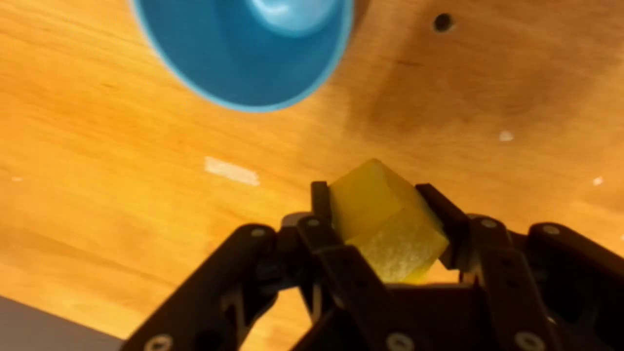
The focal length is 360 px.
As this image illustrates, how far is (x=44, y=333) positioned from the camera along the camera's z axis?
472 millimetres

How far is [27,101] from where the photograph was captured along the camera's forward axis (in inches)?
10.87

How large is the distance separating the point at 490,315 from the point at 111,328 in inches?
19.28

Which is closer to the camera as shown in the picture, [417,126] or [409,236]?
[409,236]

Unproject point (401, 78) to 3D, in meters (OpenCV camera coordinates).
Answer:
(0.051, -0.057, 0.206)

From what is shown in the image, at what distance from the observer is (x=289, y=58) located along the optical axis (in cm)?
18.5

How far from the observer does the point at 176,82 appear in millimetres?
240

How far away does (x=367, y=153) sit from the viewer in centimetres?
23.8

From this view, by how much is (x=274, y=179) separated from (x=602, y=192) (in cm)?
21.1

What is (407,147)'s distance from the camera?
0.752 feet

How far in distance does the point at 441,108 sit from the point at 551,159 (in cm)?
7.3

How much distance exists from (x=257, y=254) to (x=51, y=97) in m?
0.26

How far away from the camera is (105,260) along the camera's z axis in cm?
36.6

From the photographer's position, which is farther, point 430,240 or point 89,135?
point 89,135

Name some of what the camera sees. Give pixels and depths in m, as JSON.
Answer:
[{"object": "cup", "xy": [253, 73], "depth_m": 0.175}, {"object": "yellow block", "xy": [389, 219], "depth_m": 0.126}, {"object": "whitish strip", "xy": [231, 172], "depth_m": 0.270}]

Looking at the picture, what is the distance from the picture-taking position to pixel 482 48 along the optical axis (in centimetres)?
18.9

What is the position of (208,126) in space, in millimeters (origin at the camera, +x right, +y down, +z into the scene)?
(-74, -36, 252)

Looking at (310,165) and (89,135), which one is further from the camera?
(89,135)
